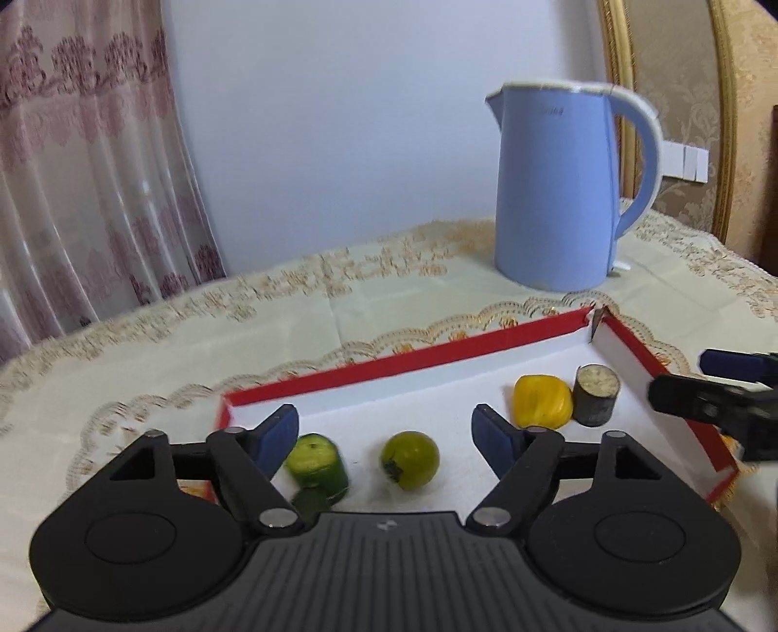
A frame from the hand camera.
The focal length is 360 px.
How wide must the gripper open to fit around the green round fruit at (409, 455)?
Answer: about 3.3 cm
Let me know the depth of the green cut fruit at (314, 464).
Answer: about 19.2 cm
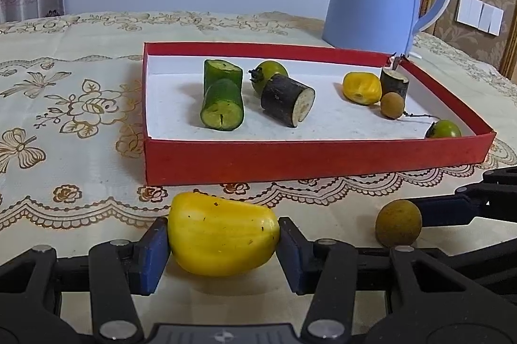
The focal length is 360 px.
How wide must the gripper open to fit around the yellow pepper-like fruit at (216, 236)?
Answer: about 4.4 cm
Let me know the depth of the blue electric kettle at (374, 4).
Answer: about 47.9 cm
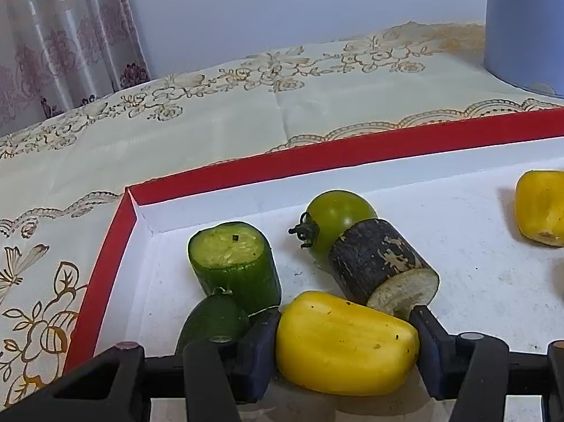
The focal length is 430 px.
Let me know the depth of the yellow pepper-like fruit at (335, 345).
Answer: about 12.8 cm
